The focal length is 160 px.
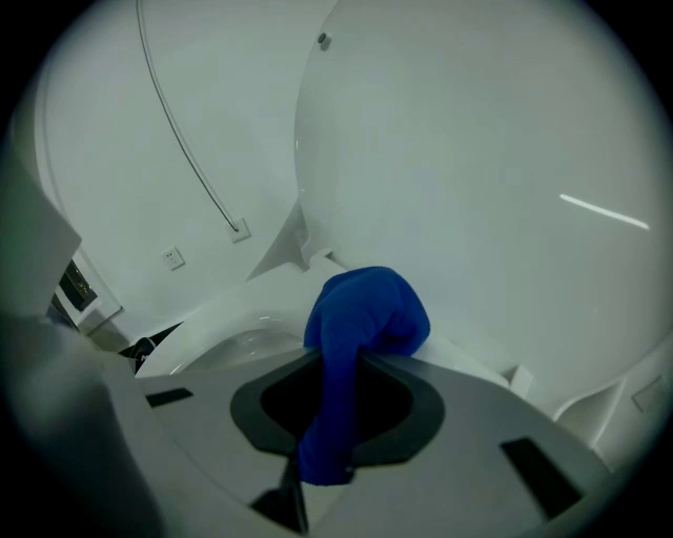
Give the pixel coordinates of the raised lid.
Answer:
[473,159]

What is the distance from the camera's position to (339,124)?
13.2 centimetres

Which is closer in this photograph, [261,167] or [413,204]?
[413,204]

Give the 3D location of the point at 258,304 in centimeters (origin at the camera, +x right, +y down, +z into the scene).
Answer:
(-10.3, 4.5, 18.8)

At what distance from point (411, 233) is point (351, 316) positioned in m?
0.08

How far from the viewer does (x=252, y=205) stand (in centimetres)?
60.4

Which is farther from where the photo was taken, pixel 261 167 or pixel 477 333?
pixel 261 167

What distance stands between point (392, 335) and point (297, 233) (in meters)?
0.21

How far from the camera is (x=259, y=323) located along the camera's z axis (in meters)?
0.17

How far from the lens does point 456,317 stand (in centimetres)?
10.0

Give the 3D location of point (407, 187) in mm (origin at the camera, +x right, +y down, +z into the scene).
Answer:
(53, -63, 109)

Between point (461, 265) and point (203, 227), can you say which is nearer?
point (461, 265)

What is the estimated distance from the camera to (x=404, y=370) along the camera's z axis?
0.220 feet

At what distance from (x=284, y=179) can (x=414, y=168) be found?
0.66 m

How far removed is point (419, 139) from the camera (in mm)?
87

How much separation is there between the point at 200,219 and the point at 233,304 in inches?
23.60

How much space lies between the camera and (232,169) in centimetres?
49.8

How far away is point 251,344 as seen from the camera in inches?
9.55
